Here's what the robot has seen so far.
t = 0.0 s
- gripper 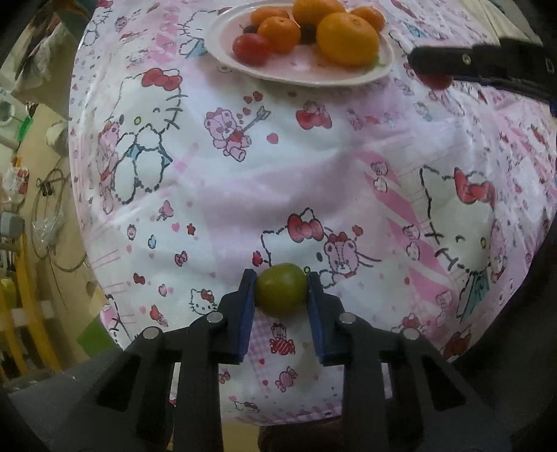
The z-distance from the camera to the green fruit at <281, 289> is 11 centimetres.
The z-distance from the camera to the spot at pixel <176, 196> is 13 centimetres.
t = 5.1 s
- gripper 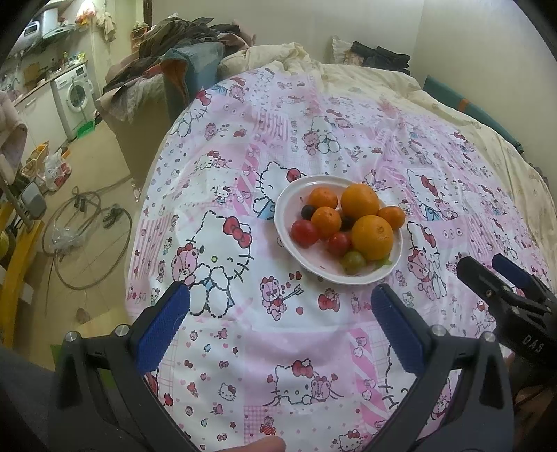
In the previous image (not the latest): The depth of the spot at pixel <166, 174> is 13 centimetres.
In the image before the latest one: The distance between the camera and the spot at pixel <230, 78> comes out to 16 centimetres.
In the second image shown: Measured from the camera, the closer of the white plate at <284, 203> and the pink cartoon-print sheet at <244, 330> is the pink cartoon-print sheet.
